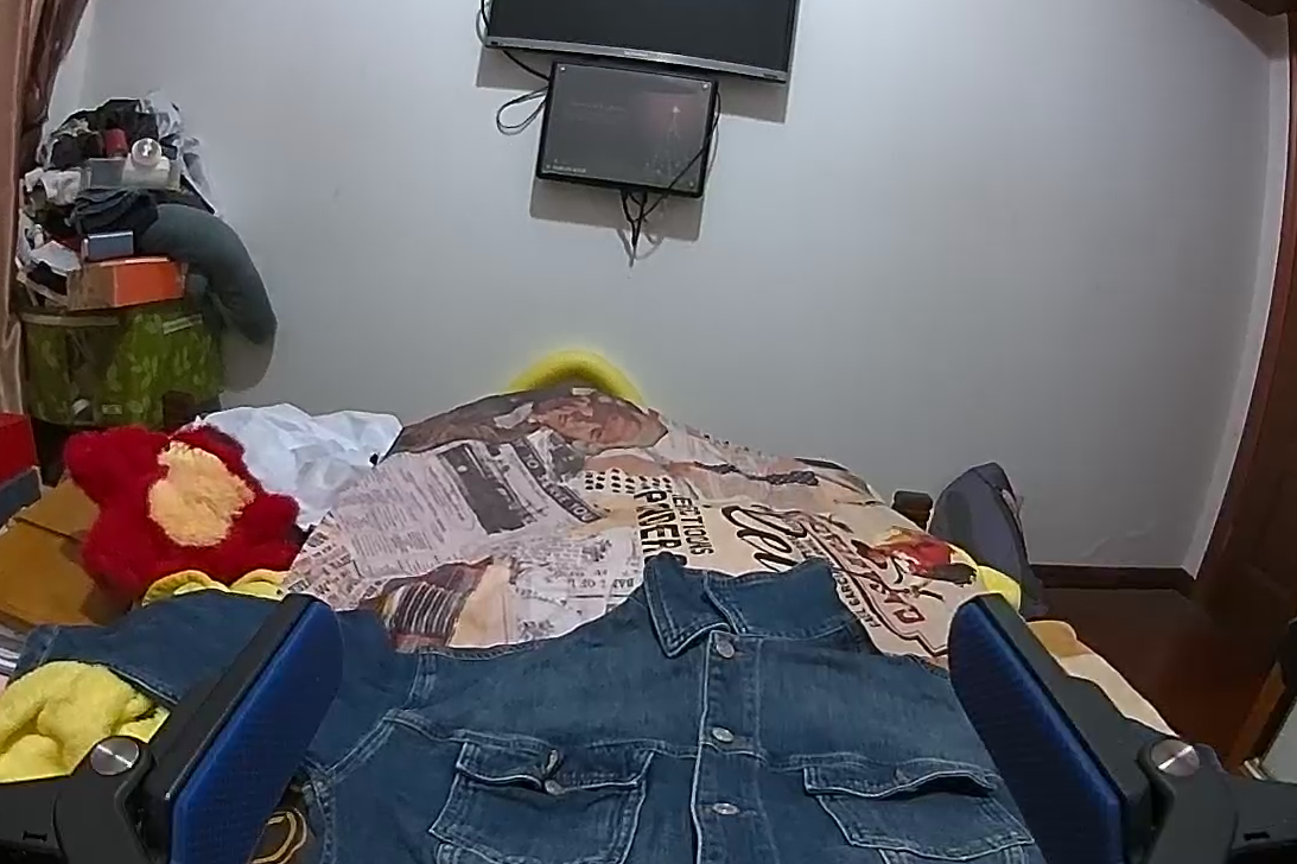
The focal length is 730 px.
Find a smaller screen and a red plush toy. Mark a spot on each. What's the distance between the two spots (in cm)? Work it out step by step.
Smaller screen: at (627, 124), depth ≈ 163.1 cm
Red plush toy: at (182, 507), depth ≈ 65.7 cm
Difference across the image ≈ 87.6 cm
Depth difference = 163.1 − 65.7 = 97.4 cm
Straight-line distance = √(difference across the image² + depth difference²) = √(87.6² + 97.4²) = 131.0 cm
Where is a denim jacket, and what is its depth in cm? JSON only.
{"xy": [705, 838], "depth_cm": 33.1}
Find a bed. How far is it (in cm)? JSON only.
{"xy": [523, 507], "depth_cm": 88.4}
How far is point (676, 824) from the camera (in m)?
0.370
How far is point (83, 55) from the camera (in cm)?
159.0
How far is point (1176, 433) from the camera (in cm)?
189.3
